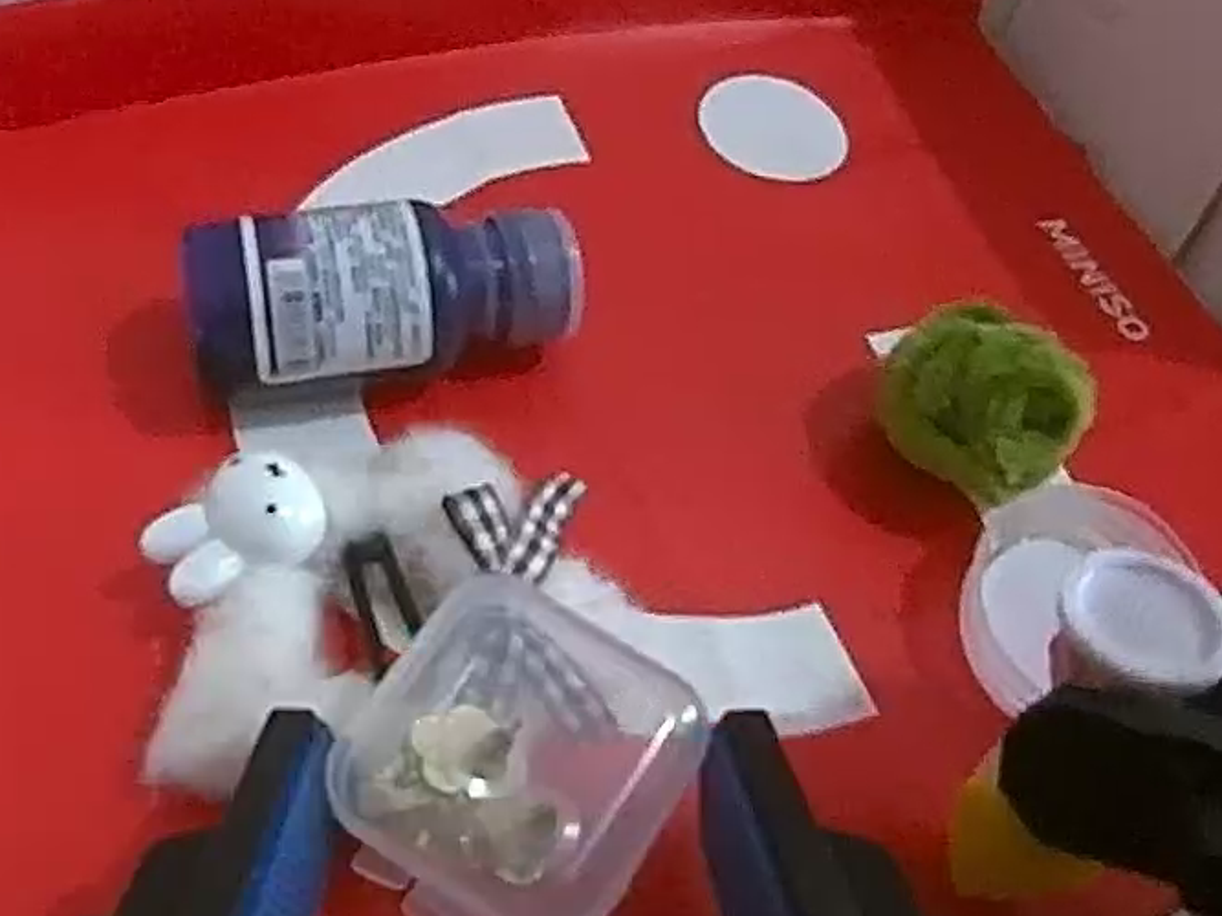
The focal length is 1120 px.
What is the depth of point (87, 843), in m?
0.124
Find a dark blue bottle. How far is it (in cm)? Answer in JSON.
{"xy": [380, 294], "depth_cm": 15.3}
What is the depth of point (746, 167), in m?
0.215
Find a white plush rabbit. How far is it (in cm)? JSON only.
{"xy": [251, 583], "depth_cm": 13.6}
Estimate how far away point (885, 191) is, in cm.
21.6
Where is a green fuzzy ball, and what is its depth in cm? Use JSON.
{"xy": [988, 400], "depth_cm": 15.4}
